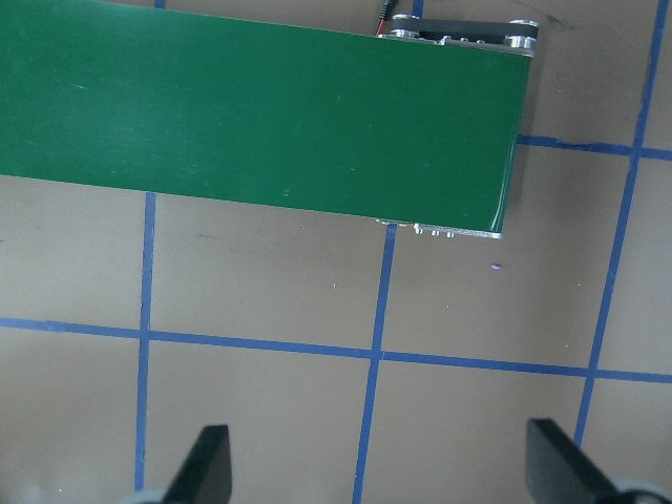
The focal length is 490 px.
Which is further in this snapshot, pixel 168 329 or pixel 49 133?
pixel 168 329

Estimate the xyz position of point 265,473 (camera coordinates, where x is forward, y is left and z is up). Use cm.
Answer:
(54.4, 8.4, -24.9)

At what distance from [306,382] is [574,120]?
15.26 inches

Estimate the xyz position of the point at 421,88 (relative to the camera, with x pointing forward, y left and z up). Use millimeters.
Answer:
(409, -68, 137)

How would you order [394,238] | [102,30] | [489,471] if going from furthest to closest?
1. [489,471]
2. [394,238]
3. [102,30]

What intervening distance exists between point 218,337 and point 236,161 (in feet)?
0.655

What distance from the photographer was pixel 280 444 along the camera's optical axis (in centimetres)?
53.8

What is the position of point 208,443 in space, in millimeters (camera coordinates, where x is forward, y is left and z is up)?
(130, 35, -52)

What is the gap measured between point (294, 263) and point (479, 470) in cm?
31.7

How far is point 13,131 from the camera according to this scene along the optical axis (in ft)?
1.330

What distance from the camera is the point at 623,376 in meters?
0.535

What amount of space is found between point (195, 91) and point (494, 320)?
37.0 cm

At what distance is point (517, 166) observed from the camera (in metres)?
0.491

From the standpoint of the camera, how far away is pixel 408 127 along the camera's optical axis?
1.359 feet

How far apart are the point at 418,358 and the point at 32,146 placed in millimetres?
417

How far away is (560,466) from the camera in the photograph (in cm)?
12.3

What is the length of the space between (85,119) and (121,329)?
220mm

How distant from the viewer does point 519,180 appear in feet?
1.619

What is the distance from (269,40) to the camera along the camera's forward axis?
1.312ft

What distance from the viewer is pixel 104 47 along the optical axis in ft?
1.307

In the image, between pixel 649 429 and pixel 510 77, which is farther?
pixel 649 429

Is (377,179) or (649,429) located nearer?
(377,179)

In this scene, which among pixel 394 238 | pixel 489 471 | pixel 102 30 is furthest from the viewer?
pixel 489 471
